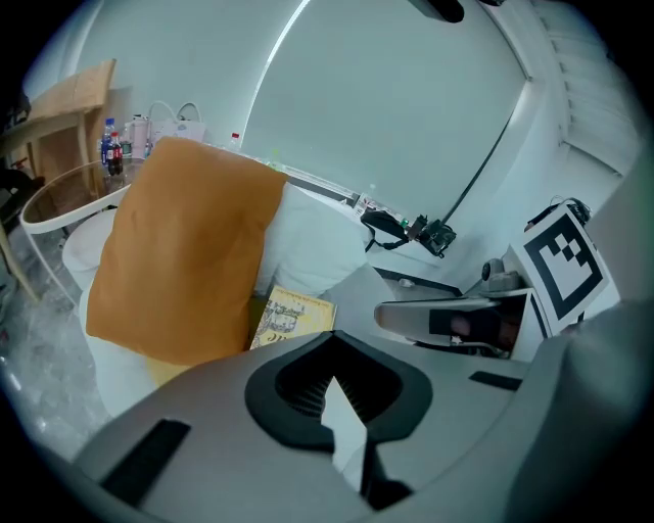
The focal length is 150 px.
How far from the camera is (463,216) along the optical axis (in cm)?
113.0

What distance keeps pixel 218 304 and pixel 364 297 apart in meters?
0.331

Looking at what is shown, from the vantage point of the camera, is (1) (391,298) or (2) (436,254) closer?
(1) (391,298)

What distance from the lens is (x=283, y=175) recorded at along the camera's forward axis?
409mm

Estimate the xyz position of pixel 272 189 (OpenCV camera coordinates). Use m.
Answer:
(-0.151, -0.182, 0.364)

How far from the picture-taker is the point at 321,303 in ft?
1.206

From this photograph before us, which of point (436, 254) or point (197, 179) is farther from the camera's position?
point (436, 254)

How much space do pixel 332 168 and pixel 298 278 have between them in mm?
737

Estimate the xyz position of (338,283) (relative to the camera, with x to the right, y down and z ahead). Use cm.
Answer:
(2.3, 6.9, 43.9)

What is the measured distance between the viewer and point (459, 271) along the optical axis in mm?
1496

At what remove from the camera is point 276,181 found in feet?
1.245

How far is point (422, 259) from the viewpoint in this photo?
1.227m

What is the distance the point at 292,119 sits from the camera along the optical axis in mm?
621

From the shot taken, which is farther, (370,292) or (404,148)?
(404,148)

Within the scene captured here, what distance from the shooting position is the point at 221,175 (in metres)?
0.264

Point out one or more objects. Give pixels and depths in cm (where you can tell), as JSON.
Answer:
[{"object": "white pillow", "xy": [312, 236], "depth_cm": 43.8}, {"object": "orange cushion", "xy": [184, 256]}]

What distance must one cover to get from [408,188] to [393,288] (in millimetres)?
815

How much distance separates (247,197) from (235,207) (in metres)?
0.041
